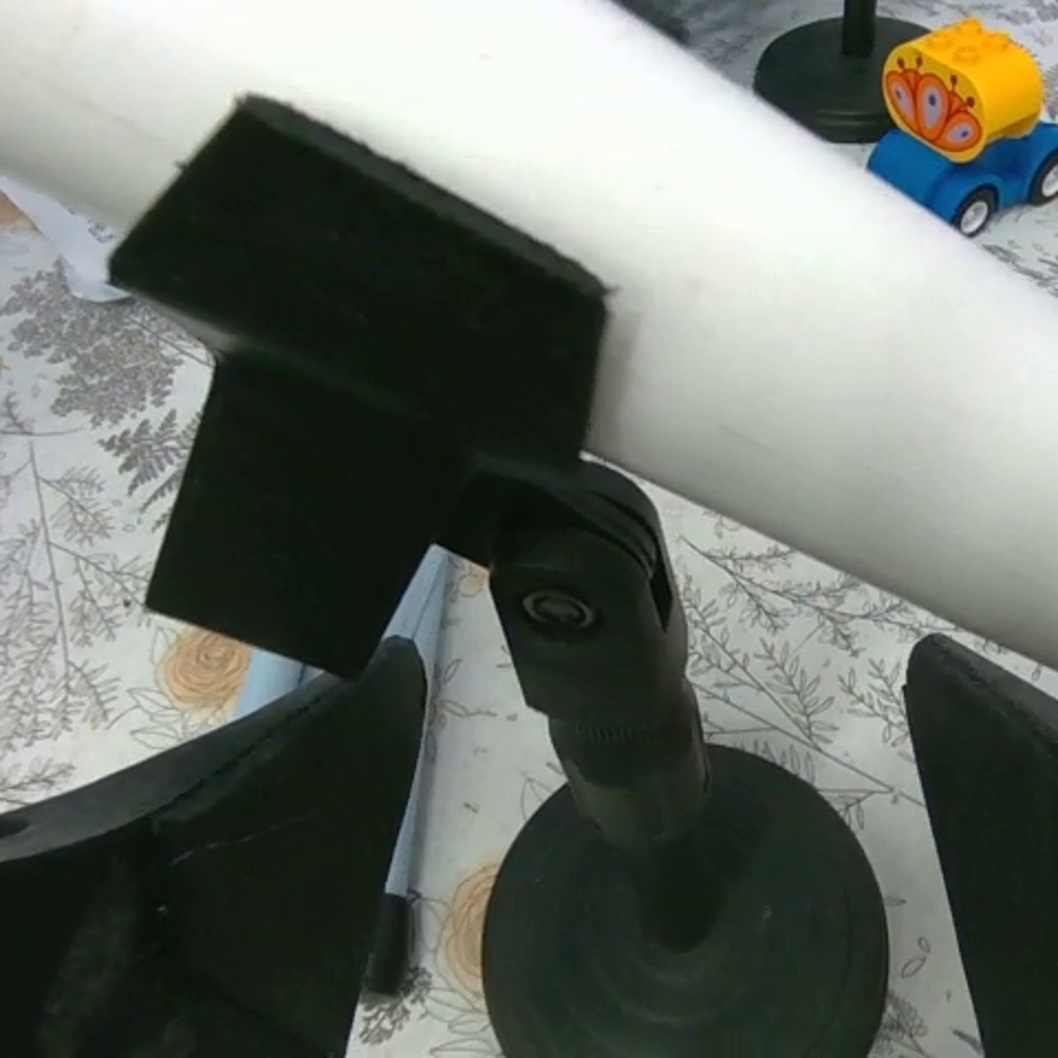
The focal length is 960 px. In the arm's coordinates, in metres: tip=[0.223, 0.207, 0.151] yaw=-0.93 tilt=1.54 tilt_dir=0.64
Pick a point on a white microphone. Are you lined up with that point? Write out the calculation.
White microphone: at (856, 391)
Where the gripper would land, going straight down: (663, 657)
Offset right in the image ~ 0.024 m
Offset up in the image ~ -0.022 m, ignoring height (the point only appears above the landing spot because of the viewpoint)
Image right, in the arm's axes = (cos(yaw), sin(yaw)) = (cos(-0.93), sin(-0.93)) = (0.598, -0.802)
Image up, in the arm's axes = (-sin(yaw), cos(yaw)) = (0.802, 0.598)
Move = offset right * image right + offset up * image up = 0.024 * (0.598, -0.802) + (-0.022) * (0.802, 0.598) = (-0.003, -0.032) m
Goal = tip + move = (0.223, 0.207) + (-0.003, -0.032) = (0.220, 0.175) m
Distance to move = sqrt((-0.003)**2 + (-0.032)**2) = 0.032 m
Lined up (within 0.02 m)? 0.032 >= 0.02, so no
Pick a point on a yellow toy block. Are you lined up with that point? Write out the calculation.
Yellow toy block: at (966, 93)
Where the gripper would land, going straight down: (663, 657)
Offset right in the image ~ 0.114 m
Offset up in the image ~ 0.300 m
Image right, in the arm's axes = (cos(yaw), sin(yaw)) = (cos(-0.93), sin(-0.93)) = (0.598, -0.802)
Image up, in the arm's axes = (-sin(yaw), cos(yaw)) = (0.802, 0.598)
Move = offset right * image right + offset up * image up = 0.114 * (0.598, -0.802) + 0.300 * (0.802, 0.598) = (0.309, 0.088) m
Goal = tip + move = (0.223, 0.207) + (0.309, 0.088) = (0.532, 0.295) m
Distance to move = sqrt(0.309**2 + 0.088**2) = 0.321 m
Lined up (within 0.02 m)? 0.321 >= 0.02, so no
